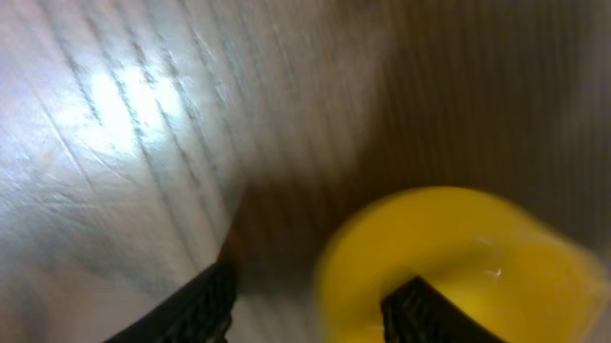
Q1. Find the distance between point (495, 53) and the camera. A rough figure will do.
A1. 8 centimetres

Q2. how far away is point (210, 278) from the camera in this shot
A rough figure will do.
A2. 8 centimetres

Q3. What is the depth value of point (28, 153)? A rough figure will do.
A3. 8 centimetres

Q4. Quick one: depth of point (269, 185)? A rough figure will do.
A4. 9 centimetres

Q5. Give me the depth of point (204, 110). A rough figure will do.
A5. 8 centimetres

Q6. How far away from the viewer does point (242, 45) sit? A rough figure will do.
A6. 8 centimetres

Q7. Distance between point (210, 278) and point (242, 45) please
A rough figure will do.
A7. 6 centimetres

